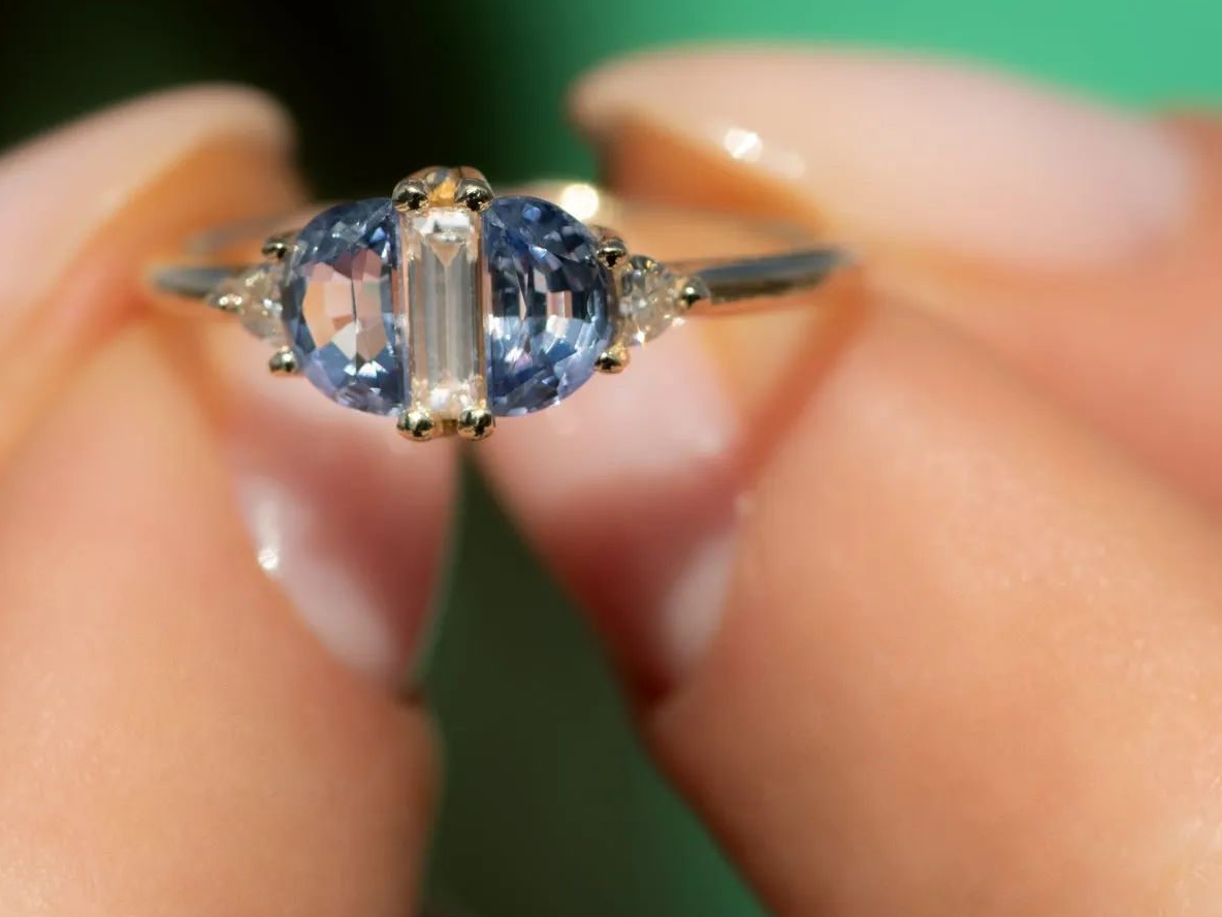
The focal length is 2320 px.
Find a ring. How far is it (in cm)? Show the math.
Pixel: (476, 292)
Edges: (154, 292), (847, 261)
Span in the image = sqrt((847 - 154)^2 + (292 - 261)^2) = 694 px
Physical span: about 1.9 cm
Distance = focal length * physical span / span in the image = 2320 * 1.9 / 694 = 6.4 cm
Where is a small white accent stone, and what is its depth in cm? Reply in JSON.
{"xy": [444, 308], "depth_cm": 6.2}
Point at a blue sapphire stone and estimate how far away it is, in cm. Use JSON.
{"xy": [541, 305], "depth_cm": 6.2}
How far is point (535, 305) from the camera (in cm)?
6.2
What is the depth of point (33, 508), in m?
0.06
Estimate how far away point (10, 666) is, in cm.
5.9
